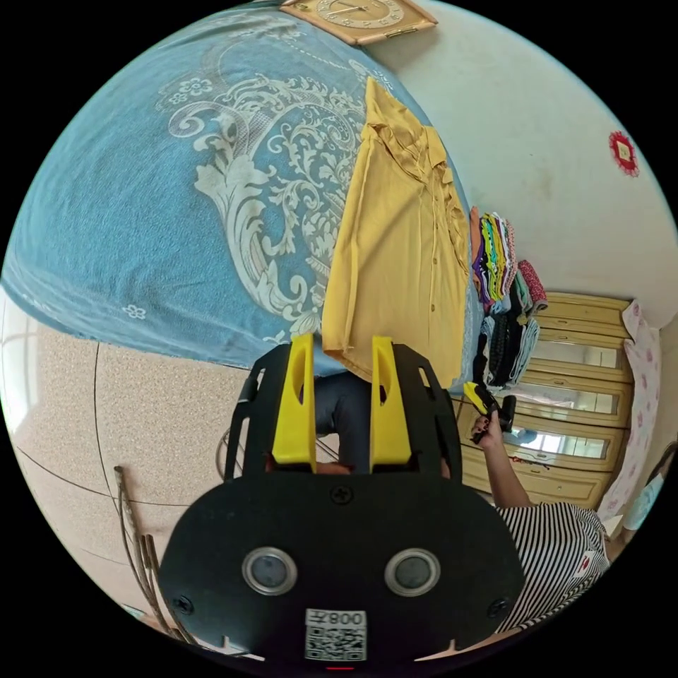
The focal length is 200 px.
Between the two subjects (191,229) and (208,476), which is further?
(208,476)

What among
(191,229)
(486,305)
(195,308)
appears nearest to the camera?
(191,229)

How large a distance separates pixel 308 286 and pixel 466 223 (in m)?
1.15

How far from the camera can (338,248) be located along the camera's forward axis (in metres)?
0.27

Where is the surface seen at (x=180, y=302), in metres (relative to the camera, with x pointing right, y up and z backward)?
(-0.180, 0.047, -0.176)

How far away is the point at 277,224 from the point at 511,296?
2.09 metres

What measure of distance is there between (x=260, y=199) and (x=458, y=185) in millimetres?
1446

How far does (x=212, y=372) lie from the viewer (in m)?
0.83

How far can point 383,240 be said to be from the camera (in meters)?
0.37

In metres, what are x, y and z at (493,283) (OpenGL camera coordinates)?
(1.114, 0.448, -1.155)

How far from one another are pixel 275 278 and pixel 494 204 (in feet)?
6.00

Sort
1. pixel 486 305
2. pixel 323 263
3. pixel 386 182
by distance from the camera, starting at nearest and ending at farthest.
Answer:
pixel 323 263 < pixel 386 182 < pixel 486 305

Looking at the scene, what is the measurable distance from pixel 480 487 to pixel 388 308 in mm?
2759

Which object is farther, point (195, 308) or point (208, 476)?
point (208, 476)

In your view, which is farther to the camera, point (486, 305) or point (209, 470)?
point (486, 305)

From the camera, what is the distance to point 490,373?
1401 mm

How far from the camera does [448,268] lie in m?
0.68

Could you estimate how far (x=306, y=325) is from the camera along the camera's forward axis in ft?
0.89

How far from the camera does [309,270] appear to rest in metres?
0.25

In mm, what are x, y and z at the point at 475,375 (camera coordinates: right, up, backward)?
(1077, -243, -1359)

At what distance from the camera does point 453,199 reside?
2.354 feet

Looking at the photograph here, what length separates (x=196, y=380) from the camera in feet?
2.55

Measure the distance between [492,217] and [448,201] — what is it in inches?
30.44
